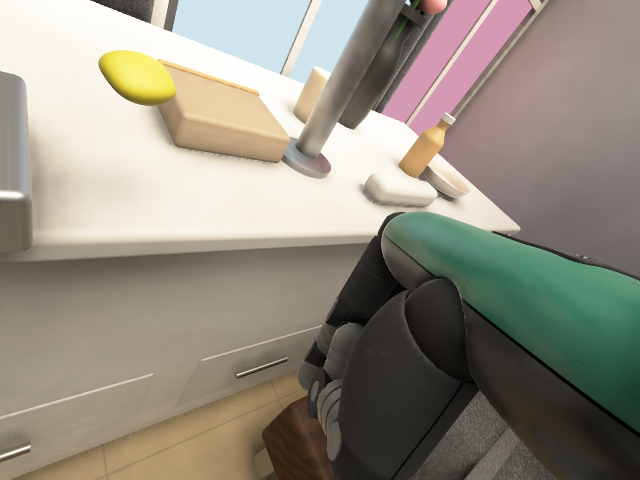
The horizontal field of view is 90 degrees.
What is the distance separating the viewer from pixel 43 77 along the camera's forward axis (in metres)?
0.415

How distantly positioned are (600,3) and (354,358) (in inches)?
76.10

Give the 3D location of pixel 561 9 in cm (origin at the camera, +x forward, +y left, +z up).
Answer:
(140.0, -105.7, 100.9)

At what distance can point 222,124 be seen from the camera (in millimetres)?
454

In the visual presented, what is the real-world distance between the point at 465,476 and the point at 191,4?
3.944 feet

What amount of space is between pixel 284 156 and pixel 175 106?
0.647ft

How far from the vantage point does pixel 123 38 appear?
0.621 metres

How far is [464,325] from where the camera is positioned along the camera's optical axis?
85mm

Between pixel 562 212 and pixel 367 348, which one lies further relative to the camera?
pixel 562 212

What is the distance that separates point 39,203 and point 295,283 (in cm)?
43.9

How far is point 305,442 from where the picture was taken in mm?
737

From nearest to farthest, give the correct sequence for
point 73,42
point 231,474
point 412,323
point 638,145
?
point 412,323
point 73,42
point 231,474
point 638,145

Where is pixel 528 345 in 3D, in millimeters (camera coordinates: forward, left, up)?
(67, -44, -22)

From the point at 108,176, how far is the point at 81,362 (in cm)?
32.7

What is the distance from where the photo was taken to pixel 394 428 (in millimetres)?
94

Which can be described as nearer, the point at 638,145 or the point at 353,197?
the point at 353,197

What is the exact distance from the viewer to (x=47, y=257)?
0.925ft

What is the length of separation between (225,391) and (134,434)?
24.6 centimetres

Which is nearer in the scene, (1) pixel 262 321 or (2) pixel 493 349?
(2) pixel 493 349

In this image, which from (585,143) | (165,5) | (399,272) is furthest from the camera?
(585,143)

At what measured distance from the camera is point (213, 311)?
1.894 ft

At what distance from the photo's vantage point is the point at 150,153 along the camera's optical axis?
1.352ft

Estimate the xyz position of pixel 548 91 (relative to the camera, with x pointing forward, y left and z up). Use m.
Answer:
(1.443, -1.031, 0.670)
